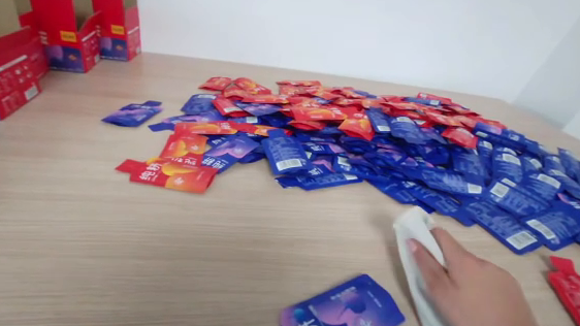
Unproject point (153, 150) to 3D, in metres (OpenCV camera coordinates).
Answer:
(-0.217, -0.032, 0.530)

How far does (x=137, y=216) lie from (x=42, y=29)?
645mm

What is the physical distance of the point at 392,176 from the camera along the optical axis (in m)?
0.542

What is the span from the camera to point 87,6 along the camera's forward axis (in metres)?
0.768

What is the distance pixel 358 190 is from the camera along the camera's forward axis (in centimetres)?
52.4

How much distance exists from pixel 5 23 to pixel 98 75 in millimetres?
255

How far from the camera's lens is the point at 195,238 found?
1.306 feet

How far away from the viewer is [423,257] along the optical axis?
35.4cm

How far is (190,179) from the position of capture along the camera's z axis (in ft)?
1.557

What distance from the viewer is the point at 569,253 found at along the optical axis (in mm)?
466

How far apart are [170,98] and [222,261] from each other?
0.521m

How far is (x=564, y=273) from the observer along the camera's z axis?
0.424 m

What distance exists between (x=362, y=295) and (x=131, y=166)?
1.239 feet

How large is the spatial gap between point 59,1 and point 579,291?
42.47 inches

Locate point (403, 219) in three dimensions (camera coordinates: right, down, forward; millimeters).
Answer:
(131, 82, 381)

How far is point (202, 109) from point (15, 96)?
0.313 m

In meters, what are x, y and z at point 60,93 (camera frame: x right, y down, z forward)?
(-0.479, -0.197, 0.673)

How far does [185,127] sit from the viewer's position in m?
0.594
